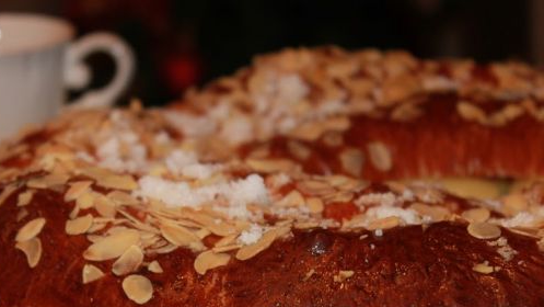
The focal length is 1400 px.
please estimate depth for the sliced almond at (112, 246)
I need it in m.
The camera's distance to the sliced almond at (112, 246) comes out to 0.475 meters.
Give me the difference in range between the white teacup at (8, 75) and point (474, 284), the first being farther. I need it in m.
The depth offset of the white teacup at (8, 75) relative to point (474, 284) is 0.243 meters.
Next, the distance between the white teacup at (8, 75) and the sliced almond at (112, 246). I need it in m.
Measured in 3D, the distance from the white teacup at (8, 75) to the sliced almond at (112, 246) is 0.248 meters.
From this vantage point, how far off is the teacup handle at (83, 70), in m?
The teacup handle at (83, 70) is at a depth of 0.749 meters.
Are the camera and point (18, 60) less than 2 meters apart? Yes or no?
Yes
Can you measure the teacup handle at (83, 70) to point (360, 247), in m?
The distance of the teacup handle at (83, 70) from point (360, 247) is about 0.320 meters.
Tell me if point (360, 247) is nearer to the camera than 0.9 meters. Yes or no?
Yes
